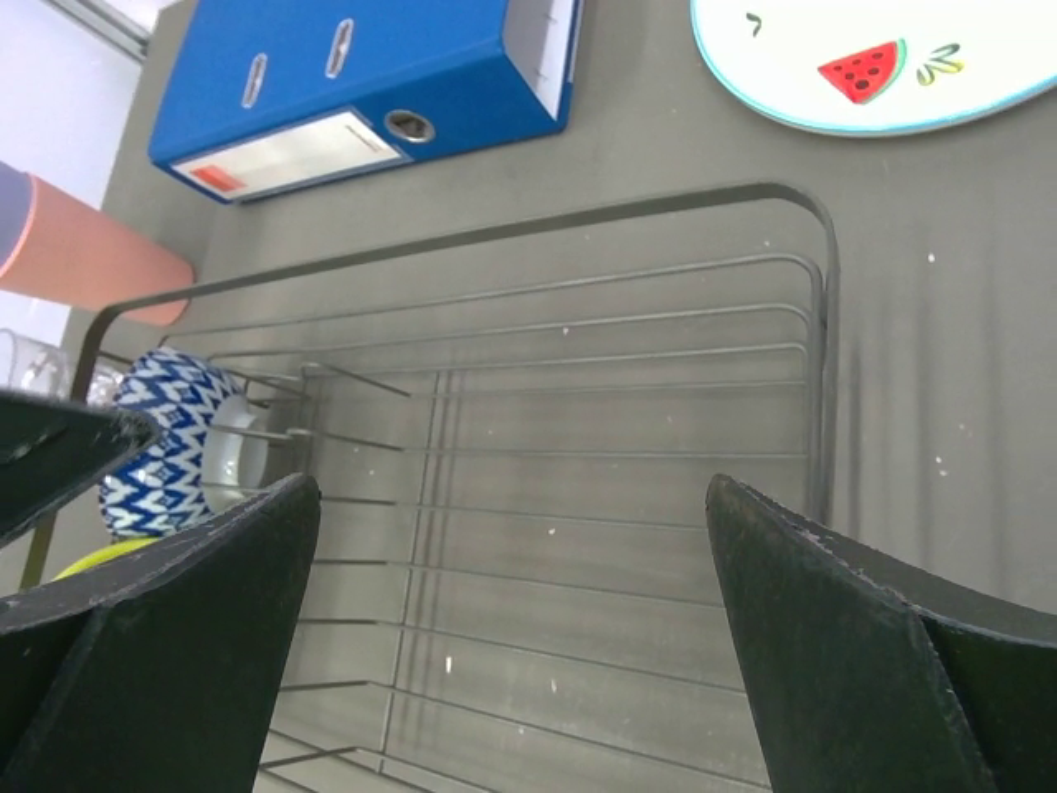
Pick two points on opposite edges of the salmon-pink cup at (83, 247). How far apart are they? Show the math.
Actual size ≈ 7.4 cm
Edge pixels: (57, 301), (100, 214)
Size in pixels = √((100 − 57)² + (301 − 214)²) = 97 px
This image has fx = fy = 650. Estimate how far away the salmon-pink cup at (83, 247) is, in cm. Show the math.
Distance from the camera = focal length × actual size ÷ size in pixels = 650 × 7.4 ÷ 97 = 49.6 cm
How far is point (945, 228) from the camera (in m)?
0.263
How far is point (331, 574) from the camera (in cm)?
38.9
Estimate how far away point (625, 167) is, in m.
0.352
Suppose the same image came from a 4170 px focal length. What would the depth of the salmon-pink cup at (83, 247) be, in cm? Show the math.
Distance from the camera = focal length × actual size ÷ size in pixels = 4170 × 7.4 ÷ 97 = 318.1 cm
